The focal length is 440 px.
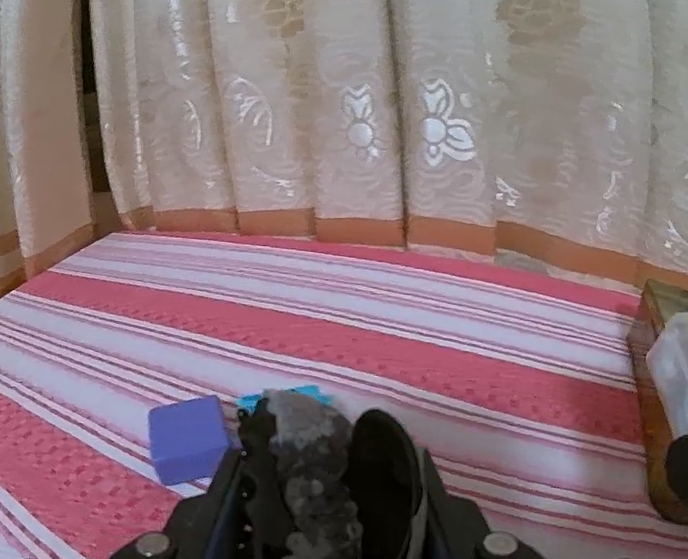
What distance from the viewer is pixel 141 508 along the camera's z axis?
0.165 m

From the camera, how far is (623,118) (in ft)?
1.031

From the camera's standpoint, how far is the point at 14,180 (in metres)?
0.382

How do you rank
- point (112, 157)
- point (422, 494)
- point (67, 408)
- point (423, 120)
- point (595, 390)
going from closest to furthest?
point (422, 494) < point (67, 408) < point (595, 390) < point (423, 120) < point (112, 157)

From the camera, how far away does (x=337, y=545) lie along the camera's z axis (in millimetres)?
80

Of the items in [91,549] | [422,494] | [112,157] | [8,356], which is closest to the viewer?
[422,494]

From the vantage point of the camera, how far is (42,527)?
14.5 centimetres

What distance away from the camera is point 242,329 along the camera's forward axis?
0.311 meters

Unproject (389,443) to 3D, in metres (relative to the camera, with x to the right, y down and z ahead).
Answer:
(0.010, 0.035, 0.090)

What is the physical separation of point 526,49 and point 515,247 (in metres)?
0.204

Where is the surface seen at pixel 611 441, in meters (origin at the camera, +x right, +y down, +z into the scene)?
(0.153, 0.085, 0.203)

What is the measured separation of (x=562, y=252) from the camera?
402 mm

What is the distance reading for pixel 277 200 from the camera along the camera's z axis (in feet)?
1.546

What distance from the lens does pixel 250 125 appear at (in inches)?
17.21

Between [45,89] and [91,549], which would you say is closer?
[91,549]

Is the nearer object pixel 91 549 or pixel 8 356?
pixel 91 549

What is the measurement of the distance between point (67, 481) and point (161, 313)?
17.5 cm

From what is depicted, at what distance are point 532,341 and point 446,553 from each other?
0.259m

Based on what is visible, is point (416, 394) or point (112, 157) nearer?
point (416, 394)

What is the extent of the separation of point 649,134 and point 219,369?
41.3 centimetres

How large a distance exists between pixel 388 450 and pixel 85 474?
177 mm

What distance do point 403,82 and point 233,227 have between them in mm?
255

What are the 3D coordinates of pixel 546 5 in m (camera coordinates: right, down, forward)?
(0.182, -0.257, 0.313)
